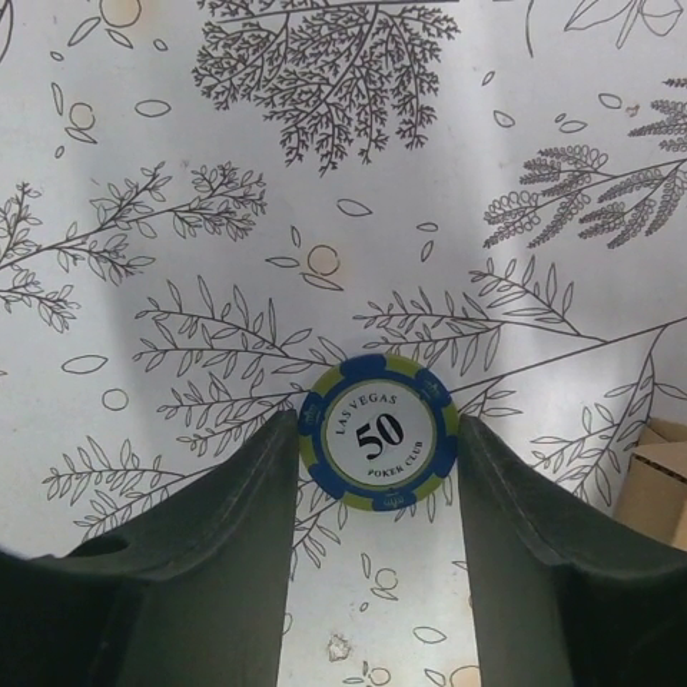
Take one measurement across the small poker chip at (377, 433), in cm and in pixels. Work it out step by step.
Real span ≈ 3.8 cm
Edges: (377, 354), (377, 510)
Span in the image = 510 - 354 = 156 px
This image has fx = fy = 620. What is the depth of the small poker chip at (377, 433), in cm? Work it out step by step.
Distance from the camera = focal length * real span / span in the image = 620 * 3.8 / 156 = 15.1 cm
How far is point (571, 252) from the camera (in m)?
0.146
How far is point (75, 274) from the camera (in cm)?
14.7
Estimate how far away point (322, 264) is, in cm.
14.7
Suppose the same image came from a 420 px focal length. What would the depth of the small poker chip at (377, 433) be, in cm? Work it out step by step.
Distance from the camera = focal length * real span / span in the image = 420 * 3.8 / 156 = 10.2 cm
